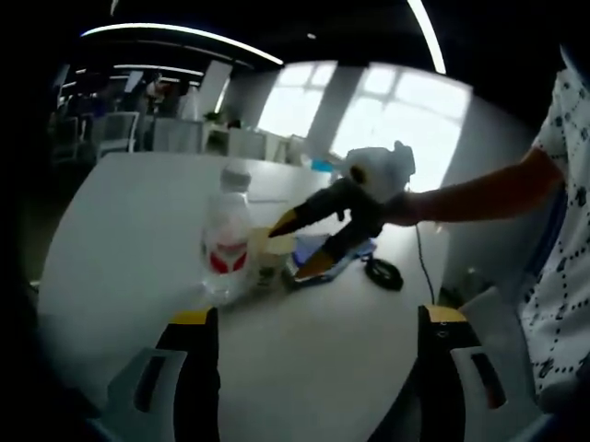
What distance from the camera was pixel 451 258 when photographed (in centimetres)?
195.2

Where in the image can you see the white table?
(121, 239)

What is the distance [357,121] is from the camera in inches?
103.38

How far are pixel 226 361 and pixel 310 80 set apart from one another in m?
4.107

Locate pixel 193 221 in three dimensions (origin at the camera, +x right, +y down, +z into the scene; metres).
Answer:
(-0.259, -0.011, 0.368)

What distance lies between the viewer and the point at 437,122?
1.915m

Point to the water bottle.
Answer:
[225,242]

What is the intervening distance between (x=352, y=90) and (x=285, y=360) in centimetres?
341.3

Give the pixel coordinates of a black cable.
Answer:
[383, 272]

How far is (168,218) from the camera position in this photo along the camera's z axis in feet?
1.106

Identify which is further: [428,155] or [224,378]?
[428,155]

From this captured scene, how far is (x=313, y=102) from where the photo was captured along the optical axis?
9.956ft

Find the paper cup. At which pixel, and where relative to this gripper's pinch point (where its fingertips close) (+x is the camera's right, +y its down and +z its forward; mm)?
[269, 247], offset (-56, -22, 136)

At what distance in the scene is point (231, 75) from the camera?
4.166 metres

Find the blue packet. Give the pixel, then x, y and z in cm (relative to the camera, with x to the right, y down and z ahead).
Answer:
(307, 247), at (-1.1, 4.6, 43.1)

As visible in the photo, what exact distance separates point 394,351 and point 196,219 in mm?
465

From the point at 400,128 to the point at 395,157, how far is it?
2659 millimetres

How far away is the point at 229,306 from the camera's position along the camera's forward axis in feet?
0.774

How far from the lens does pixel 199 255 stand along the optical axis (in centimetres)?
29.6

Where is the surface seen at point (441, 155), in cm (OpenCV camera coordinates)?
(163.0, -90.6, 197.6)

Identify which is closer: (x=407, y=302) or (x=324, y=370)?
(x=324, y=370)

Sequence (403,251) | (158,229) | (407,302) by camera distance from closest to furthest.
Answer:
1. (158,229)
2. (407,302)
3. (403,251)
